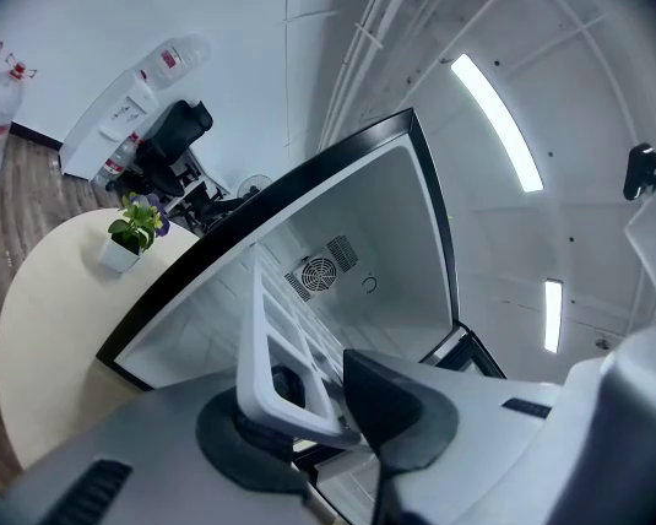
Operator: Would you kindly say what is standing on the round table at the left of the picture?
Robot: It is a small plant with purple and yellow flowers in a white pot.
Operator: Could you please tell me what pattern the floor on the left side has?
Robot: Wood grain
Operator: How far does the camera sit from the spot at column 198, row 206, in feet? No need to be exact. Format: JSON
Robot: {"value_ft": 6}
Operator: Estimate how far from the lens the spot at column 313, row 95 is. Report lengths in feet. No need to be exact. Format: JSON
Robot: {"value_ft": 7}
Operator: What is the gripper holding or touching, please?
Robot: A white plastic rack
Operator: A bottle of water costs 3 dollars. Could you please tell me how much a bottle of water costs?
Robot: A bottle of water costs 3 dollars.
